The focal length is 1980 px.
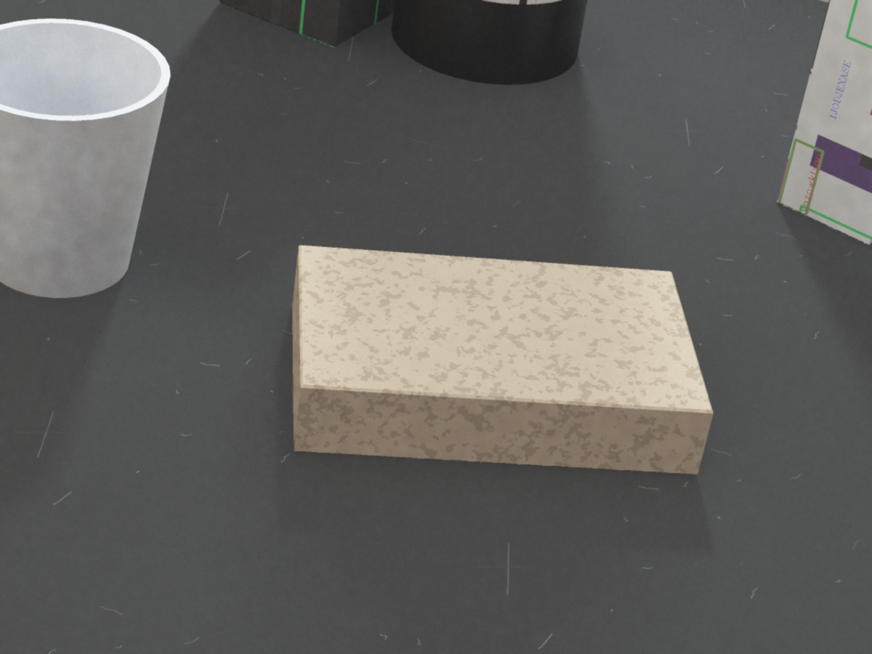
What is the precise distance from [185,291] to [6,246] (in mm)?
67

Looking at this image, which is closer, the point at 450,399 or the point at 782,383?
the point at 450,399

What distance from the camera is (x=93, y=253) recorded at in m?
0.703

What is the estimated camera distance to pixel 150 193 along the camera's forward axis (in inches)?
30.64

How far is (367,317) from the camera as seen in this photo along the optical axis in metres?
0.677

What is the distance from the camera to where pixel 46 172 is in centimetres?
67.3

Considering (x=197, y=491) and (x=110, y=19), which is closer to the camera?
(x=197, y=491)

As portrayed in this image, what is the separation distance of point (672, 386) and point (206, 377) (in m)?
0.160

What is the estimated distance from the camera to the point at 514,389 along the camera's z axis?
653 mm

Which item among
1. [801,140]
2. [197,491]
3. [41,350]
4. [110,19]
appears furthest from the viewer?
[110,19]

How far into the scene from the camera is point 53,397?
664 mm

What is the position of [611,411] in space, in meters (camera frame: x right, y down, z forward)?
(0.058, 0.028, 0.655)

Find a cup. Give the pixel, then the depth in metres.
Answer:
(73, 160), 0.671 metres

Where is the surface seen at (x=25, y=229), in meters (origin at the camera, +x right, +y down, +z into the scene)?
(-0.143, -0.034, 0.691)

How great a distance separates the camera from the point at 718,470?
677 mm

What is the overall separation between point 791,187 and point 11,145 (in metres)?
0.332

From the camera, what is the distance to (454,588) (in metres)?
0.611

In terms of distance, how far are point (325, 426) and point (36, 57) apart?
0.183 m
